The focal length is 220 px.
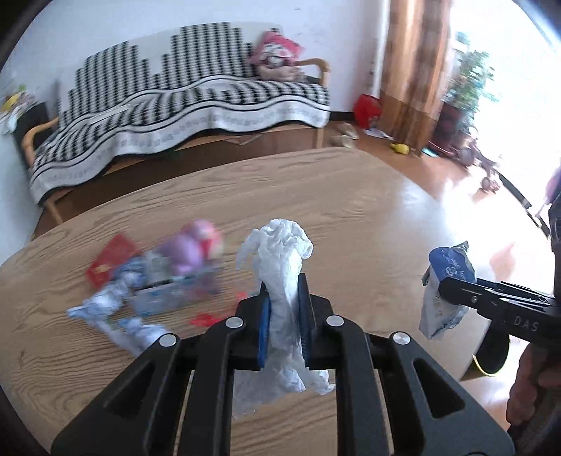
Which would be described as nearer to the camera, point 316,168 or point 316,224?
point 316,224

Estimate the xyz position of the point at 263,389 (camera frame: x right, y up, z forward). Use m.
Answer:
(-0.010, -0.089, 0.093)

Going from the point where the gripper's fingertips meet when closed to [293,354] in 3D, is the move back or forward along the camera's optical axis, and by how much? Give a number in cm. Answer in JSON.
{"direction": "back", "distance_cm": 3.5}

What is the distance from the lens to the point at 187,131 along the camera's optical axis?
79.4 centimetres

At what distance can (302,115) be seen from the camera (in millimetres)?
978

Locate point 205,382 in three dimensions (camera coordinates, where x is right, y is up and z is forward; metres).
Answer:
(-0.021, -0.044, 0.046)

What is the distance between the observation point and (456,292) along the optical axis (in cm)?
12.5

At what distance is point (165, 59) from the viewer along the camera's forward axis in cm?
87.4

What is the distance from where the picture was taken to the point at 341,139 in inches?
59.66

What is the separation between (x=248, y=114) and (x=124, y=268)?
856 mm

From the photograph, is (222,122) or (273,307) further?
(222,122)

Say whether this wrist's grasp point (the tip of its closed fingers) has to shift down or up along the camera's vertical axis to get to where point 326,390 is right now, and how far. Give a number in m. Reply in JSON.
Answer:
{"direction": "down", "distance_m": 0.068}

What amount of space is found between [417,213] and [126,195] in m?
0.58

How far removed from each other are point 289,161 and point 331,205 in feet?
0.51

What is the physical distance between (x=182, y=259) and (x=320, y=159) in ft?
1.20

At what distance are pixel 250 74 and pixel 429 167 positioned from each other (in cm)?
161.7

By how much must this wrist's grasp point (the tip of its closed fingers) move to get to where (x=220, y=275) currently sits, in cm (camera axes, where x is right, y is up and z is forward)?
(-7.6, -2.7, 12.4)

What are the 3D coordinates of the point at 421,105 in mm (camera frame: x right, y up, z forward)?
(1221, 1052, 1347)

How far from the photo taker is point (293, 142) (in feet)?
4.96

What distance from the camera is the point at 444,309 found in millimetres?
133

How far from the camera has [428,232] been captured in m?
0.33

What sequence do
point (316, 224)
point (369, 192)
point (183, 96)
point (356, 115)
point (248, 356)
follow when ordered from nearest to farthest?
point (248, 356) → point (316, 224) → point (369, 192) → point (183, 96) → point (356, 115)

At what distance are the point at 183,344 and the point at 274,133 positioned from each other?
5.682 ft

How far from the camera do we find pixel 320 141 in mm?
1245

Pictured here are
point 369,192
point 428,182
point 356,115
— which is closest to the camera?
point 369,192

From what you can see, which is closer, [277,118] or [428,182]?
[277,118]

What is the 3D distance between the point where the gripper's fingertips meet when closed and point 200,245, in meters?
0.13
